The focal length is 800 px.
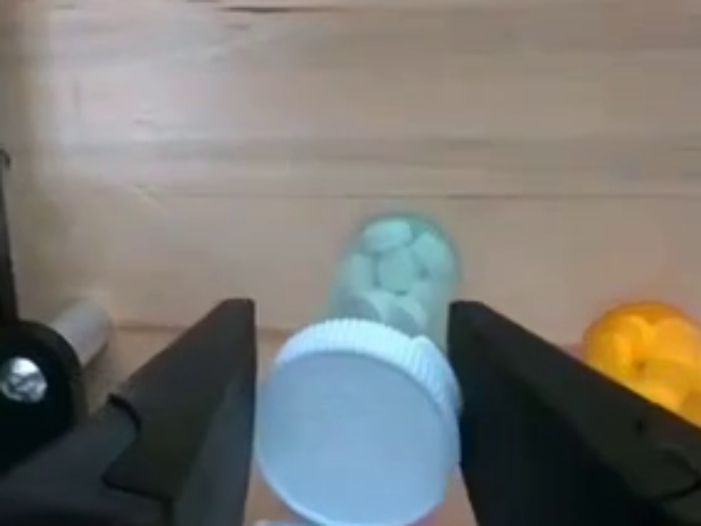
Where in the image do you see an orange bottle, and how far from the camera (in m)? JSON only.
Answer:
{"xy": [657, 356], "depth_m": 0.149}

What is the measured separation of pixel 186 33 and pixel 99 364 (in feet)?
0.258

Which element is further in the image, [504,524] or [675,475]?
[504,524]

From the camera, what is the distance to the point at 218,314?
98 mm

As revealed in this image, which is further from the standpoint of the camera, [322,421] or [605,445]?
[322,421]

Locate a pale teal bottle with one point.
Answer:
(391, 280)

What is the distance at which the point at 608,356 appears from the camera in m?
0.151

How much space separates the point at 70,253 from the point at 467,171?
8.8cm

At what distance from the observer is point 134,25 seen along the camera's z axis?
0.153 meters

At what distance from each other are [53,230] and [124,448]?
119 millimetres

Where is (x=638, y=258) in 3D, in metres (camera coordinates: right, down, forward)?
(0.053, -0.001, 0.154)

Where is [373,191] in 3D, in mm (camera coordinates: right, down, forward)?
(4, -14, 158)

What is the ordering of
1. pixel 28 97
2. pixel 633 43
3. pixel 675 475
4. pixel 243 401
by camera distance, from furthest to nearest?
pixel 28 97
pixel 633 43
pixel 243 401
pixel 675 475

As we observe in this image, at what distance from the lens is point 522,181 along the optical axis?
0.153 meters

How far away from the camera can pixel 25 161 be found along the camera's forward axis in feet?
0.546

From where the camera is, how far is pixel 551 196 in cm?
15.3

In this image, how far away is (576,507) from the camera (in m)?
0.072

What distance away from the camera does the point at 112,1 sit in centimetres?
15.2

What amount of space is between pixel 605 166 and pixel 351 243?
0.165 ft
